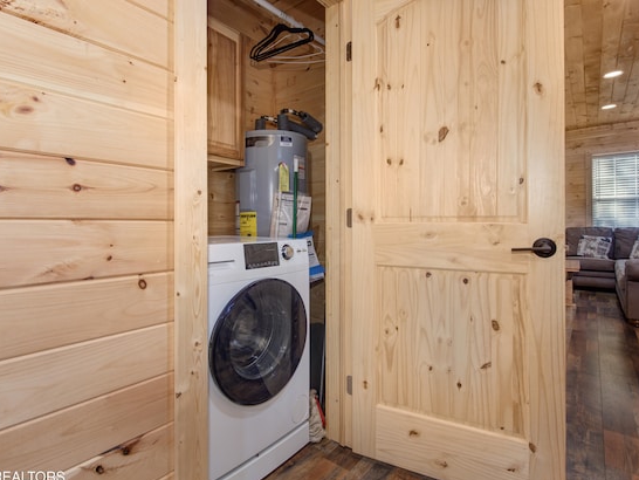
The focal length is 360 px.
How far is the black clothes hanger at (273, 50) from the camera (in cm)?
217.2
